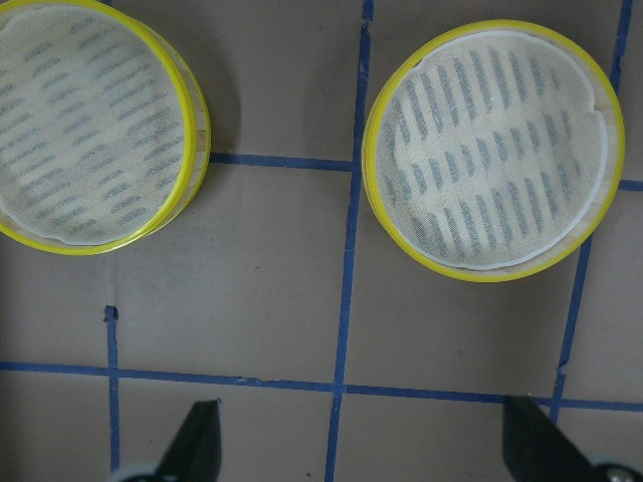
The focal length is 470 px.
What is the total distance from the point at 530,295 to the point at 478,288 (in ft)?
0.180

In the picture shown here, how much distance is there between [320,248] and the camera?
1.573 ft

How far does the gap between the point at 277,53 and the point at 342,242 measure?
7.59 inches

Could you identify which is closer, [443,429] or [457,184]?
[457,184]

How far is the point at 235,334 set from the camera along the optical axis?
0.499 m

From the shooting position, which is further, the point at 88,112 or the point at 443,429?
the point at 443,429

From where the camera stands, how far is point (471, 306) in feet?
1.605

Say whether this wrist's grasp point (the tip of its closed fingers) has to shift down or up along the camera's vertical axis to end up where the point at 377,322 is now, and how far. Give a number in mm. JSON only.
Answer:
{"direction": "down", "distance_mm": 29}

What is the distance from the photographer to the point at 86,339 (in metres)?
0.504

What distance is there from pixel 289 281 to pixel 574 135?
1.004ft

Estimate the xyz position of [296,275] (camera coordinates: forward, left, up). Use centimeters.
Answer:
(48.5, 2.8, -3.6)

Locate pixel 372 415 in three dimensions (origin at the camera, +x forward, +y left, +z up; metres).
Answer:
(0.515, -0.054, -0.192)

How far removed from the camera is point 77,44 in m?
0.415

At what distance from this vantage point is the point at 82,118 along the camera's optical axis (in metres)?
0.430

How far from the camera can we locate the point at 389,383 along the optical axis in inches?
19.96

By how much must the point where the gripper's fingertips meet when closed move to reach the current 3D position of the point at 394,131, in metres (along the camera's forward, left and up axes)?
(0.270, -0.053, 0.159)

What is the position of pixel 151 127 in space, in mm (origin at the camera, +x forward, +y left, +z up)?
(429, 158, 105)

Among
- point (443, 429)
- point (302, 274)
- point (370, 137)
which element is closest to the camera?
point (370, 137)

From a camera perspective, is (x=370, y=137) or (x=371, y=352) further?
(x=371, y=352)

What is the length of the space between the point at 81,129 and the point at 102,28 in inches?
3.59

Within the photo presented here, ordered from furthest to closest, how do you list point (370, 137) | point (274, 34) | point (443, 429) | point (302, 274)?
point (443, 429)
point (302, 274)
point (274, 34)
point (370, 137)

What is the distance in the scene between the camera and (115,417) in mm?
522

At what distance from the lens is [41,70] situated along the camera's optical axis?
1.379ft

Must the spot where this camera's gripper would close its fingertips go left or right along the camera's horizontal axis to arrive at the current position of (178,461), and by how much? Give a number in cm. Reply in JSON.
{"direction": "left", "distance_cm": 4.7}

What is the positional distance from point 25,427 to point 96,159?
328mm

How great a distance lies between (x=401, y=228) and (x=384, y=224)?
2.6 cm

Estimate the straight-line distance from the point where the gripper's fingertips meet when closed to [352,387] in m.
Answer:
0.364
